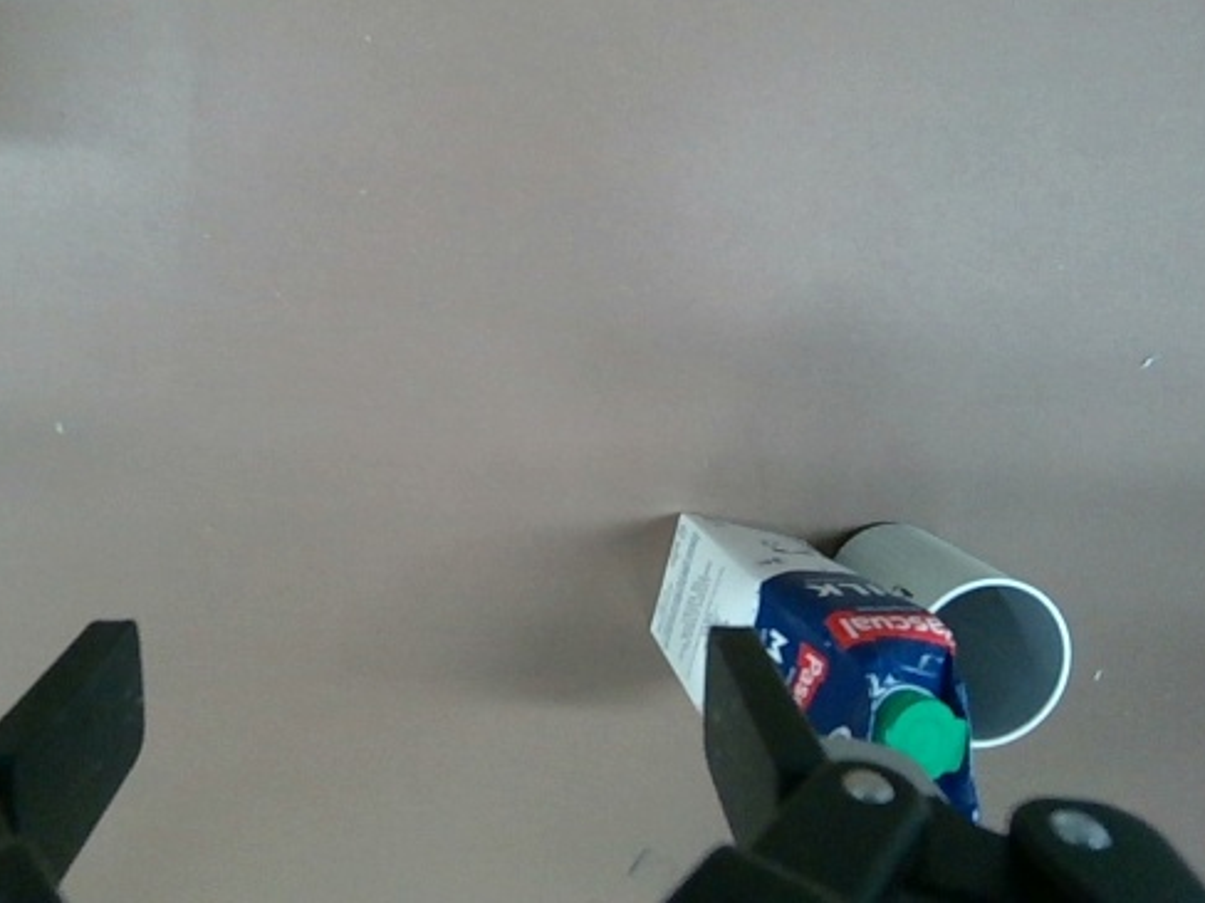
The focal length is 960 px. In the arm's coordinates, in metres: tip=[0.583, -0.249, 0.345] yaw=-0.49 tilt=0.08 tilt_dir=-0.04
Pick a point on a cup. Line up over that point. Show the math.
Cup: pixel (1010, 632)
Going straight down, the gripper lands at: (415, 403)
Error right in the image ≈ 0.300 m
Error up in the image ≈ -0.118 m
Image right, in the arm's axes = (cos(yaw), sin(yaw)) = (cos(-0.49), sin(-0.49)) = (0.882, -0.471)
Image up, in the arm's axes = (-sin(yaw), cos(yaw)) = (0.471, 0.882)
Move = error right × image right + error up × image up = 0.300 × (0.882, -0.471) + (-0.118) × (0.471, 0.882) = (0.209, -0.245) m
New position = tip + move = (0.583, -0.249) + (0.209, -0.245) = (0.792, -0.494) m
Length of the move = √(0.209² + (-0.245)²) = 0.322 m
Lined up already (within 0.02 m)? 0.322 ≥ 0.02, so no
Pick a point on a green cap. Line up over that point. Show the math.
Green cap: pixel (916, 723)
Going straight down, the gripper lands at: (415, 403)
Error right in the image ≈ 0.177 m
Error up in the image ≈ -0.095 m
Image right, in the arm's axes = (cos(yaw), sin(yaw)) = (cos(-0.49), sin(-0.49)) = (0.882, -0.471)
Image up, in the arm's axes = (-sin(yaw), cos(yaw)) = (0.471, 0.882)
Move = error right × image right + error up × image up = 0.177 × (0.882, -0.471) + (-0.095) × (0.471, 0.882) = (0.111, -0.167) m
New position = tip + move = (0.583, -0.249) + (0.111, -0.167) = (0.694, -0.416) m
Length of the move = √(0.111² + (-0.167)²) = 0.201 m
Lined up already (within 0.02 m)? 0.201 ≥ 0.02, so no
